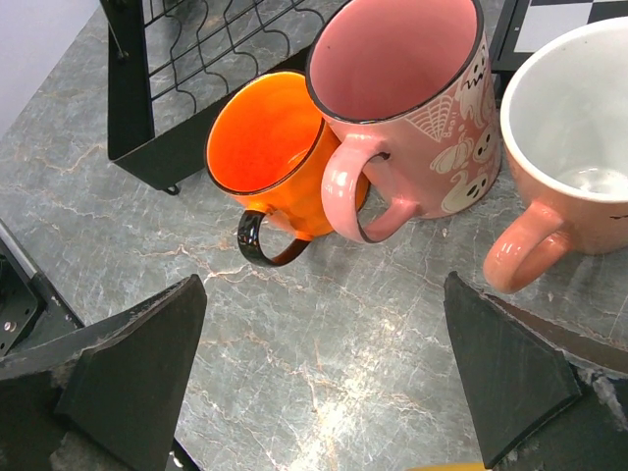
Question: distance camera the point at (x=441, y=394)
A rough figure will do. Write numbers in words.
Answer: Twenty-four centimetres.

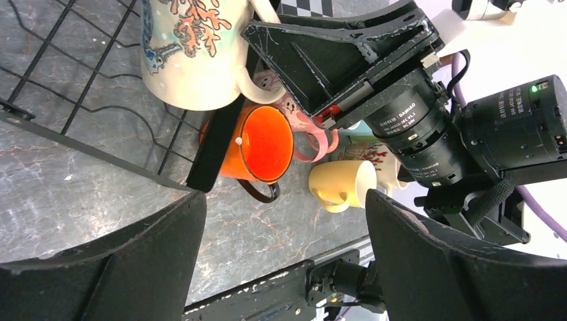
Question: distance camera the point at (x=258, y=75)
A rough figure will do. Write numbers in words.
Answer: Thirty-eight centimetres.

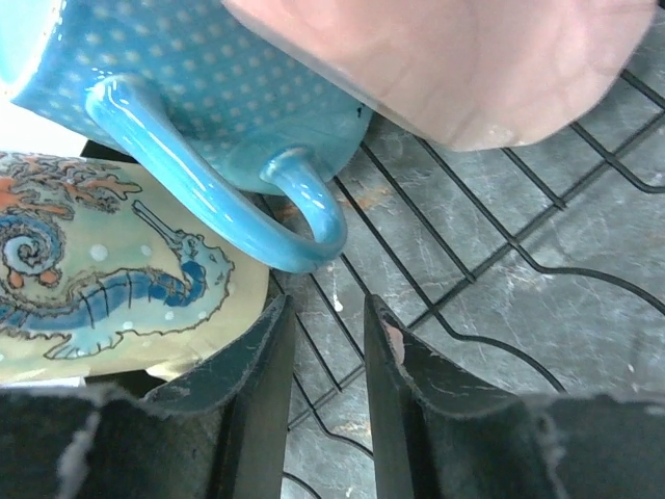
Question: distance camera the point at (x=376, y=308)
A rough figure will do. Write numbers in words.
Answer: Thirteen centimetres.

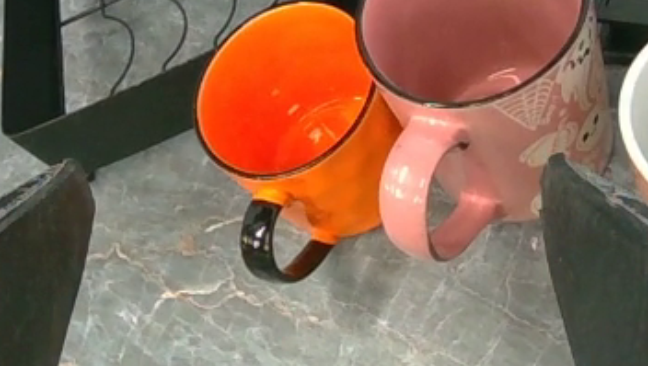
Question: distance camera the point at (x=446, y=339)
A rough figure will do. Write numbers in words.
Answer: Thirty-six centimetres.

